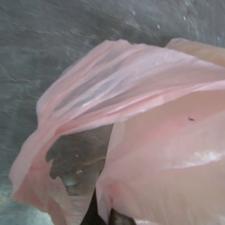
the depth at the surface at x=38, y=14 (cm)? 11.0
If I'm looking through this camera, how far away is the surface at x=13, y=151 (cm)? 10.1
Straight-line distance, the surface at x=38, y=14 to the surface at x=28, y=87 (cm)? 6.4
